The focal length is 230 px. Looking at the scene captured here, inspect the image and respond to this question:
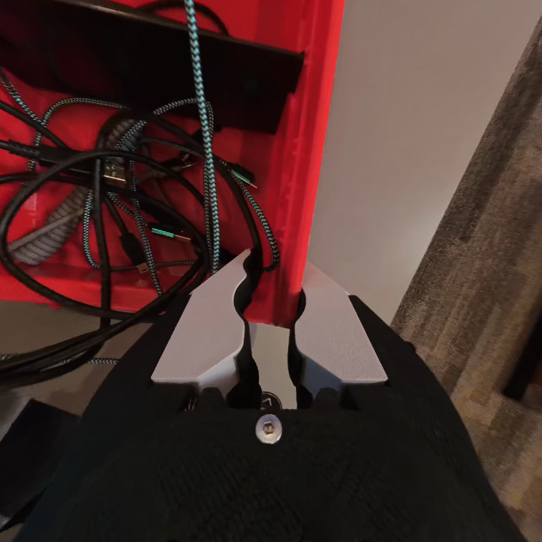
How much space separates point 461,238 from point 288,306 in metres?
1.207

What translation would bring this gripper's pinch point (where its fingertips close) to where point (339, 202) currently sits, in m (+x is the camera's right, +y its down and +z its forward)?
(0.062, -0.049, 0.052)

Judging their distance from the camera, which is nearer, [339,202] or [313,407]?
[313,407]

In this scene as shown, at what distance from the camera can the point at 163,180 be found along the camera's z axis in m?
0.183

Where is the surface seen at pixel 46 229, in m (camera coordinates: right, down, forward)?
(-0.157, -0.029, 0.159)

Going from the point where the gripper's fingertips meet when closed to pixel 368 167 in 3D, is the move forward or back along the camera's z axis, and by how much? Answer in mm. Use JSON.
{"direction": "forward", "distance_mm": 52}

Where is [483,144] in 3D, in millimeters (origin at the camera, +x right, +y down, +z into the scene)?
(900, -535, 963)

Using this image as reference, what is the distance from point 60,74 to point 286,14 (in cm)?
17.1

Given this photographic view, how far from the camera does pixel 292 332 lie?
79mm

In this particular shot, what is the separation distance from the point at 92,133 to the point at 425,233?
0.294 meters

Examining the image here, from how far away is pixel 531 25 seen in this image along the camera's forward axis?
210 mm

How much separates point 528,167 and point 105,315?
5.124ft

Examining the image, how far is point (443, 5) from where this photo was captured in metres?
0.202

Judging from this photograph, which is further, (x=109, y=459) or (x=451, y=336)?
(x=451, y=336)

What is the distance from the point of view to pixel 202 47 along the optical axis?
0.110 metres

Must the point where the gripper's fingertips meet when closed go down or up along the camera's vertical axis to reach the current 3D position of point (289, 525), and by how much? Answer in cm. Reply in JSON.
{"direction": "down", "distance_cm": 5.6}

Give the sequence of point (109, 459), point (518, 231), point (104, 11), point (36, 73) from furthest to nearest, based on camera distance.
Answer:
point (518, 231) → point (36, 73) → point (104, 11) → point (109, 459)

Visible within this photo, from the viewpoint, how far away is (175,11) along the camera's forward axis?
17.8cm

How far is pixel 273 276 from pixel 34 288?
5.50 inches

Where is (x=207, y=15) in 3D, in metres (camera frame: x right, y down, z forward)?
(-0.050, -0.202, 0.180)

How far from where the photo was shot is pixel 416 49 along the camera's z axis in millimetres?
203

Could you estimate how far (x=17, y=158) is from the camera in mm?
164

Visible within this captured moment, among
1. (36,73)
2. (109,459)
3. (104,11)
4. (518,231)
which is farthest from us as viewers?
(518,231)

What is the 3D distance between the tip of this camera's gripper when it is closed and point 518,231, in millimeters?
1395

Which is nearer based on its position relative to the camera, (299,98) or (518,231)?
(299,98)

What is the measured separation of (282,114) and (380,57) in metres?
0.128

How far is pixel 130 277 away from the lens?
179 millimetres
